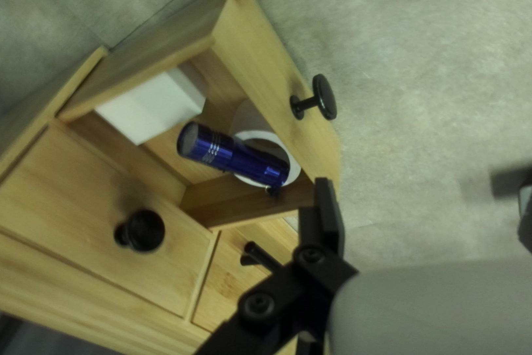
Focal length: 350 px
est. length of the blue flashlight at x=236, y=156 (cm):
8.6
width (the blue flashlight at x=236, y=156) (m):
0.023
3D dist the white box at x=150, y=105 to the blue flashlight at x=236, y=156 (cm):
6.6
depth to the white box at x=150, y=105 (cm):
23.5
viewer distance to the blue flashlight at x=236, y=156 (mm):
242
